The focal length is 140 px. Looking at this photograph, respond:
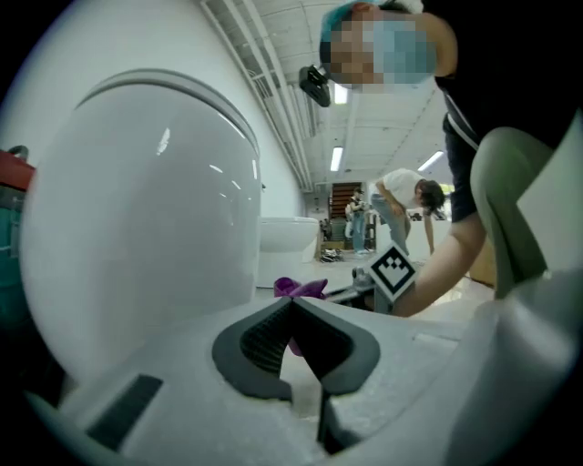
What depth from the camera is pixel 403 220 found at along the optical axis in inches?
47.12

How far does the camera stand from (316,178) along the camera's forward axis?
17.161 ft

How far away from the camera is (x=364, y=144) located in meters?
3.10

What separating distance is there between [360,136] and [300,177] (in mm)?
2362

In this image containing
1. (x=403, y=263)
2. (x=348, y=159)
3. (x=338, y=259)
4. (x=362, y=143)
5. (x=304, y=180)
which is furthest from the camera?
(x=304, y=180)

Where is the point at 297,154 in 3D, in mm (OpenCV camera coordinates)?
(131, -1967, 3244)

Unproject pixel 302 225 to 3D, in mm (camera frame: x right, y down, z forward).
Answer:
(63, -35, 810)

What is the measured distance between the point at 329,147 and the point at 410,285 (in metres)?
4.05

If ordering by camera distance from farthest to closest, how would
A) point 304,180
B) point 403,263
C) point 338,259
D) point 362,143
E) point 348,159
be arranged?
point 304,180
point 348,159
point 362,143
point 338,259
point 403,263

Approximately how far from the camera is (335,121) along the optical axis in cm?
249.5

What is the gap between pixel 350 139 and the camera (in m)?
2.83

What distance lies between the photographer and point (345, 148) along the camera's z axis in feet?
10.54

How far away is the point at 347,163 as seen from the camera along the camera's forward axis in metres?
4.09

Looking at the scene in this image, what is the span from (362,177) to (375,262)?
19.472 ft

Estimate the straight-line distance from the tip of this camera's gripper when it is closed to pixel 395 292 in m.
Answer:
0.14

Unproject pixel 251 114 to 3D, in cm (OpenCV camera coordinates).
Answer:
(-58.2, -168.9, 158.8)

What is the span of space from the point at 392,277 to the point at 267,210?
219.4 centimetres

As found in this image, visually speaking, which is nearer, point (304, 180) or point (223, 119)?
point (223, 119)

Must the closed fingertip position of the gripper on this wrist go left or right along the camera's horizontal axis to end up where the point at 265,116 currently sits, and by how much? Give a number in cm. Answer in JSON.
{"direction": "left", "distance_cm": 48.9}

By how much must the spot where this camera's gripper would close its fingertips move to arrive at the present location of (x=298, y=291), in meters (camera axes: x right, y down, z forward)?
(0.002, 0.045, 0.101)

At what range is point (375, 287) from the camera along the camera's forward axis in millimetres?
167

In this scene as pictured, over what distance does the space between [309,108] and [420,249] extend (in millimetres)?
2984

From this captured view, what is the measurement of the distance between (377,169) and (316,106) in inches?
133.65

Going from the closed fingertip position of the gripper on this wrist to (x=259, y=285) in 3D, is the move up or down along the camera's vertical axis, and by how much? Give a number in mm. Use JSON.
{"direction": "down", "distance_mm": 299}

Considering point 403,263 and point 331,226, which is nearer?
point 403,263

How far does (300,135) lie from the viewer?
2.60m

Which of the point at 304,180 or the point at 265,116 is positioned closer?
the point at 265,116
